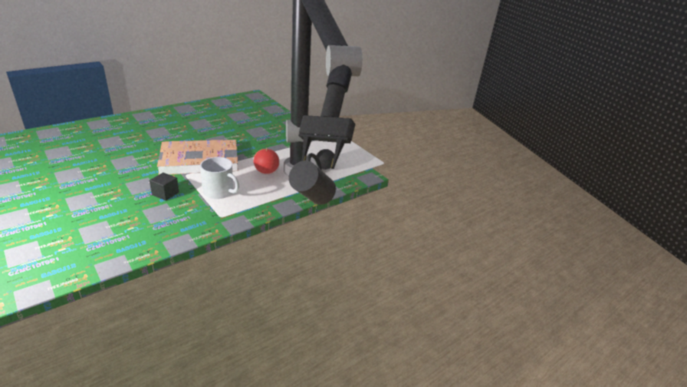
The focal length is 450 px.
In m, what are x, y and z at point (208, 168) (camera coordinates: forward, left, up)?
(1.305, 0.390, 0.072)

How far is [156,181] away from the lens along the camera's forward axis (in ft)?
4.052

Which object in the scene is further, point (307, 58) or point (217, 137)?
point (217, 137)

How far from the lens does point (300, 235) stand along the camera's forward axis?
260.8 centimetres

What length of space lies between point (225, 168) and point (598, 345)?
6.281 ft

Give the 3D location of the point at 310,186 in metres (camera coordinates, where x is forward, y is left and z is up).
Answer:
(0.929, 0.067, 0.015)

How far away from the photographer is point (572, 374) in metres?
1.976

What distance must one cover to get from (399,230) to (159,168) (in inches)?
65.74

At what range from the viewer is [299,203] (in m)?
1.296

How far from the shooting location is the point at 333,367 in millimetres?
1901

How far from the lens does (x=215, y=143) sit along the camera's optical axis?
1.491 meters

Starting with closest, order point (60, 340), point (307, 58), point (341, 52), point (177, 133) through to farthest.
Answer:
point (341, 52) → point (307, 58) → point (177, 133) → point (60, 340)

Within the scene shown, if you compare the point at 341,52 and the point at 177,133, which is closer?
the point at 341,52

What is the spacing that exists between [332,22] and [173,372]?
59.20 inches

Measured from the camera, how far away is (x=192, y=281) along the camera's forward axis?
7.339 feet

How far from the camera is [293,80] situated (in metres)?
1.269

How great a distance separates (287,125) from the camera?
4.389ft

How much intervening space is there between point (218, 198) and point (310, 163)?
447 millimetres

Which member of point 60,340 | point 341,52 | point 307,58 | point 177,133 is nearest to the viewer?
point 341,52

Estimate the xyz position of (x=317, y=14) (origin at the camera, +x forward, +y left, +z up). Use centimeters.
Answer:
(108.5, 6.4, 43.2)

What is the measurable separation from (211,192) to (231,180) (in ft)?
0.216

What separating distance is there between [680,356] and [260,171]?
7.020ft

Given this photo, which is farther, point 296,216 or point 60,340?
point 60,340
